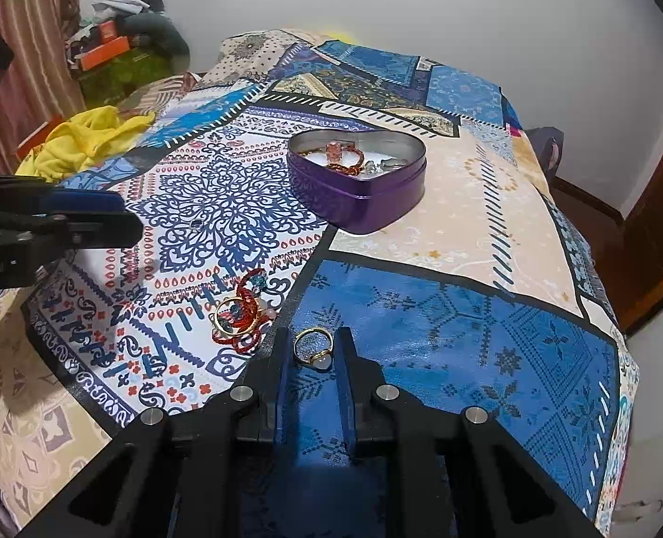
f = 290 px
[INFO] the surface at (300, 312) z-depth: 13.4cm.
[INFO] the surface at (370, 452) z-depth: 6.6cm.
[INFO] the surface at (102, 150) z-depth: 40.9cm.
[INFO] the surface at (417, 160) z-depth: 17.0cm.
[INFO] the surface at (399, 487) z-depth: 4.7cm.
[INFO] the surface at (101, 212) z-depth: 10.9cm.
